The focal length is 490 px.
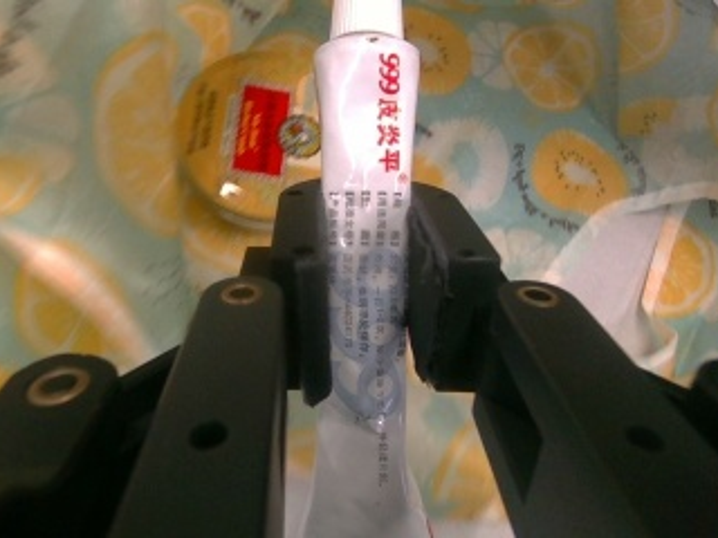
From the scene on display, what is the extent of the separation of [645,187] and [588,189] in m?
0.029

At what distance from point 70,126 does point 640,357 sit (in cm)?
23.5

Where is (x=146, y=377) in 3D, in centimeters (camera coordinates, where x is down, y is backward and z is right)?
(1.6, -7.1, -3.2)

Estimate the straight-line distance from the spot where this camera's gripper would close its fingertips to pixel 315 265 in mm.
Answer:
29

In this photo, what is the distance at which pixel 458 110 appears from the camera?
0.232 m

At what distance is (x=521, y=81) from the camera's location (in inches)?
9.62

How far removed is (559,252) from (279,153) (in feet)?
0.435

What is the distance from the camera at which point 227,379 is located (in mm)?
61

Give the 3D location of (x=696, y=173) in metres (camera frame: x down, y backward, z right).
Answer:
(-0.044, -0.231, 0.154)

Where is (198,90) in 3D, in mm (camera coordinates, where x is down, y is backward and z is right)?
(-67, -178, -60)

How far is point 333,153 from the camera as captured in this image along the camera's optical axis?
9.0cm

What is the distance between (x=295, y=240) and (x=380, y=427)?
3.8 cm

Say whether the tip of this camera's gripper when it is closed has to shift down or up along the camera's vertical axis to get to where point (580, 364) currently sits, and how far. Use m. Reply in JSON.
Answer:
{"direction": "down", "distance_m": 0.017}

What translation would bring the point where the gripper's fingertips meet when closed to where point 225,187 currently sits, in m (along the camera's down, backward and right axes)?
(-0.025, -0.065, -0.046)

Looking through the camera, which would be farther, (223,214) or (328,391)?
(223,214)

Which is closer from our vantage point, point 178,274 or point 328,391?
point 328,391

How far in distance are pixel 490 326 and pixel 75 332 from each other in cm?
12.0

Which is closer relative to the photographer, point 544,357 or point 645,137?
point 544,357

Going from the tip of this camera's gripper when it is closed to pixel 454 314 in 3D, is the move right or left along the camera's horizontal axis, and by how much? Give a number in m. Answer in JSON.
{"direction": "right", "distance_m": 0.017}

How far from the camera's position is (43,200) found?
0.408 ft

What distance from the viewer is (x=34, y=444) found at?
5.1 centimetres

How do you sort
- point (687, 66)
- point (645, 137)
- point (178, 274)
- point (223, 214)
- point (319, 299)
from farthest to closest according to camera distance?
point (645, 137) → point (687, 66) → point (223, 214) → point (178, 274) → point (319, 299)

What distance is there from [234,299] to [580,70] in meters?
0.241

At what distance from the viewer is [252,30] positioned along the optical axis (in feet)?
0.640

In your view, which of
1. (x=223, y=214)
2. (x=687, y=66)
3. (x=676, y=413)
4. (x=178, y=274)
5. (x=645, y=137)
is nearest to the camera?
(x=676, y=413)

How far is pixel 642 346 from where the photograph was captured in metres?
0.224

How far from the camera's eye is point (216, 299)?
7.6 cm
